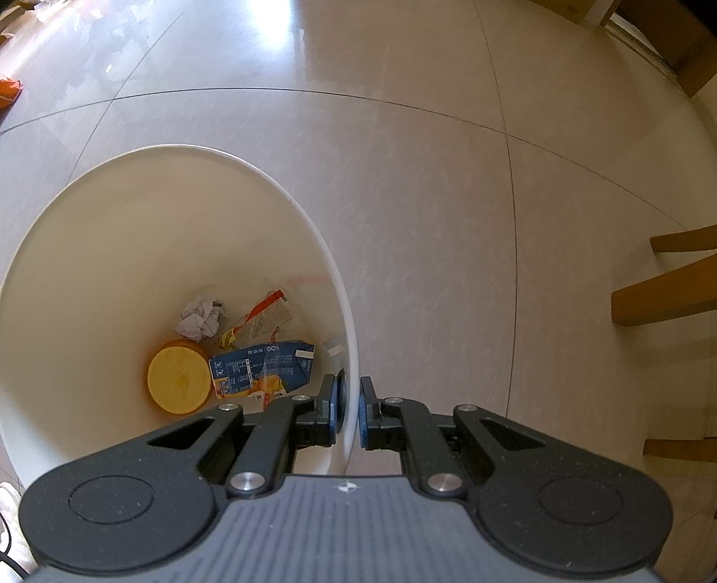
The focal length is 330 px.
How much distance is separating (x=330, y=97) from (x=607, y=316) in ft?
2.033

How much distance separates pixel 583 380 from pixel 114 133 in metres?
0.938

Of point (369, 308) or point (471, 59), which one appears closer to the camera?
point (369, 308)

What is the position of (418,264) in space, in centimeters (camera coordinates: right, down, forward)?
(7.3, -6.3, 42.3)

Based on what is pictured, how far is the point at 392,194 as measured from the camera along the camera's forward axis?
0.435m

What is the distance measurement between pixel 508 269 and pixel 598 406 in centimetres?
29.5

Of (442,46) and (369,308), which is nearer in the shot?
(369,308)

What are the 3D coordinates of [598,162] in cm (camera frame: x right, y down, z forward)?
(53.2, -33.9, 53.0)

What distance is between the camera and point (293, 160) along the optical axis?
1.397 ft

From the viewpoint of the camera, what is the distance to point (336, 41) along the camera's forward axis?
1.591 feet

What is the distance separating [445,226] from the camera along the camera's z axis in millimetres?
438

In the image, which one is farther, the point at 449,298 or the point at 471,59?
the point at 471,59

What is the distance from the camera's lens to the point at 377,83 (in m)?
0.474

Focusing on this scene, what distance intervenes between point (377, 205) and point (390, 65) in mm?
335

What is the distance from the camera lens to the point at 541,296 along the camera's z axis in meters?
0.443

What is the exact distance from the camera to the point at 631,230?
51.1cm

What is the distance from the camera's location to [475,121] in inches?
19.19

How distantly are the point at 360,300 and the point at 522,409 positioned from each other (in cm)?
28.0

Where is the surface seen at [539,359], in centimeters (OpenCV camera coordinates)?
(26.2, 7.2, 42.5)

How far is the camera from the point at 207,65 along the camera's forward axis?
1.438 ft

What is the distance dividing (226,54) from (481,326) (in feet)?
2.283
